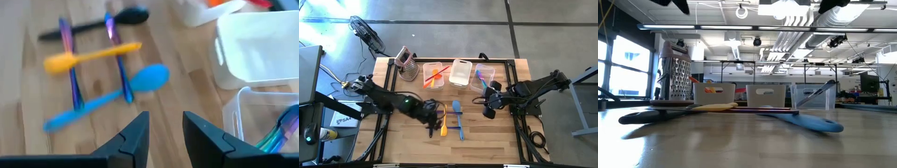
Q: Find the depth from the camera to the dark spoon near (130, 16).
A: Depth: 16.5 inches.
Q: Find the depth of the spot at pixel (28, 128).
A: I'd estimate 13.2 inches.
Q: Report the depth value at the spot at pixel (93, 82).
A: The camera is 14.6 inches from the spot at pixel (93, 82).
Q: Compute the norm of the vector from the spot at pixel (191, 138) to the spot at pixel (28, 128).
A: Somewhere around 14.4 inches.
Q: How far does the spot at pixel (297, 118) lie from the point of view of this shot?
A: Maybe 12.8 inches.
